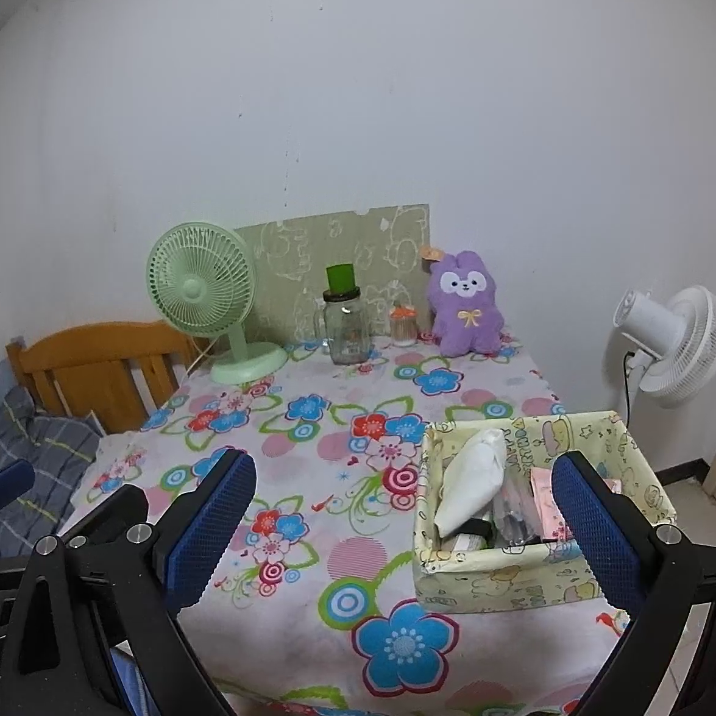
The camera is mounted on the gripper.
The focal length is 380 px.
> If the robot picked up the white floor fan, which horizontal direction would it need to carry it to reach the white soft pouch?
left
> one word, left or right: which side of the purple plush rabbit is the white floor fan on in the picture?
right
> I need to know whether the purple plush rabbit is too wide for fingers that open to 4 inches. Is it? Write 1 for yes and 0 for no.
1
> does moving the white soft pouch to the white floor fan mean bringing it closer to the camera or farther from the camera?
farther
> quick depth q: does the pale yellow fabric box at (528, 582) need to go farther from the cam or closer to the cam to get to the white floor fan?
farther
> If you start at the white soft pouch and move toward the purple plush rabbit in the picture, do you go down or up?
up
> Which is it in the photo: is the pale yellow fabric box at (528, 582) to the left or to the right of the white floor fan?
left
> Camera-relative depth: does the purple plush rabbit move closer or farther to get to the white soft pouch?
closer
